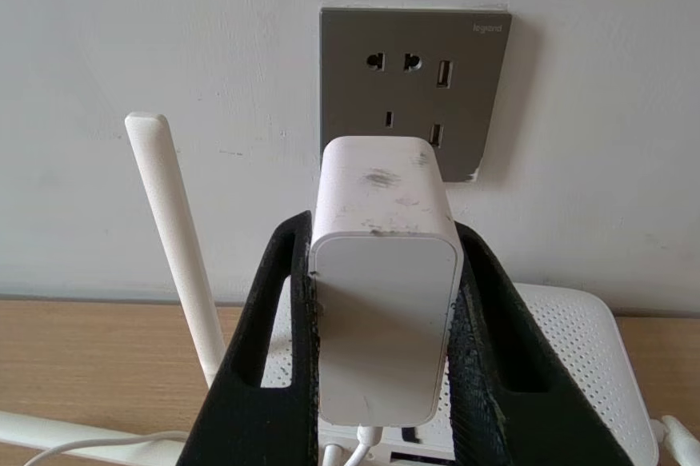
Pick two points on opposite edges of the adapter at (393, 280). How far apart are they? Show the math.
Actual size ≈ 2.9 cm
Edges: (314, 280), (459, 280)
Size in the image = 459 − 314 = 145 px
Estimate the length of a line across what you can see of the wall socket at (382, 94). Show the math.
Actual size ≈ 8.3 cm
Edges: (320, 93), (495, 96)
Size in the image = √((495 − 320)² + (96 − 93)²) = 175 px
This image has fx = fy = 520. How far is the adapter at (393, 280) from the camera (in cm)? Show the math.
Distance = focal length × actual size ÷ size in the image = 520 × 2.9 ÷ 145 = 10.4 cm
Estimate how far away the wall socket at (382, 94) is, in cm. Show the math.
Distance = focal length × actual size ÷ size in the image = 520 × 8.3 ÷ 175 = 24.7 cm
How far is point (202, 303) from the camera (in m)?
0.23
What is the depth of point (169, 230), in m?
0.20
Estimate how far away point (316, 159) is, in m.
0.28
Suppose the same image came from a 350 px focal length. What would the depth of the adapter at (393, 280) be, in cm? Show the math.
Distance = focal length × actual size ÷ size in the image = 350 × 2.9 ÷ 145 = 7.0 cm
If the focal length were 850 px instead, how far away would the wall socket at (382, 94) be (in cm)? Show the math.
Distance = focal length × actual size ÷ size in the image = 850 × 8.3 ÷ 175 = 40.3 cm
